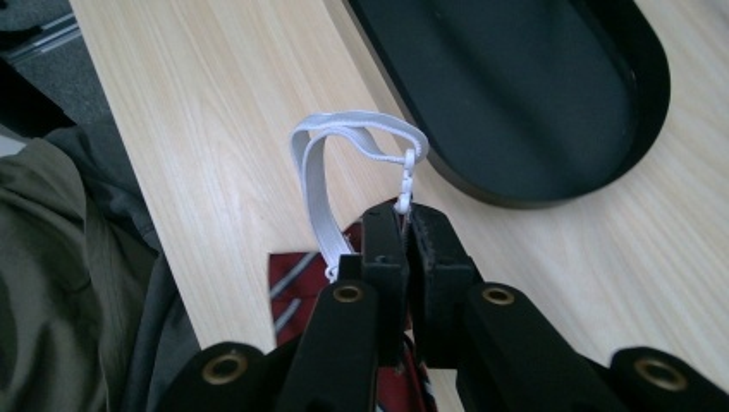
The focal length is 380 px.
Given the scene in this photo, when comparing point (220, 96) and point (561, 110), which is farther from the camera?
point (220, 96)

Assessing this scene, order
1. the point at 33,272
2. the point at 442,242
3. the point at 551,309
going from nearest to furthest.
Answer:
the point at 442,242 < the point at 551,309 < the point at 33,272

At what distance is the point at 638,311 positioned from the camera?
0.750 ft

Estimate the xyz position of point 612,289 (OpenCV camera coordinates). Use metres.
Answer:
(0.156, 0.052, 0.232)

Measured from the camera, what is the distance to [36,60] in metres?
1.10

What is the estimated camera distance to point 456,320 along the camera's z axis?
0.07m

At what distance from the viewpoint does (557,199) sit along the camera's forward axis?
218 millimetres

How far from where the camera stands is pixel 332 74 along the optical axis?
28.0 centimetres

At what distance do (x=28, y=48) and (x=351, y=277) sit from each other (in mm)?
1497

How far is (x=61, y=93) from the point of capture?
1.07 meters

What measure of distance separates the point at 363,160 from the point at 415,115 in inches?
1.88

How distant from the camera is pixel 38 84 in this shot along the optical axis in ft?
3.57

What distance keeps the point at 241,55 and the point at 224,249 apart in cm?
15.2

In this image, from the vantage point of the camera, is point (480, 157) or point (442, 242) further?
point (480, 157)

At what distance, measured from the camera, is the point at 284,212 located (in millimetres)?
264

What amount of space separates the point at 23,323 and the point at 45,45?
3.942ft

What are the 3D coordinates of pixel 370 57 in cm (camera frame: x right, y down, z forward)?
(0.5, -11.1, 27.9)

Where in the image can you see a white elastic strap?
(315, 182)
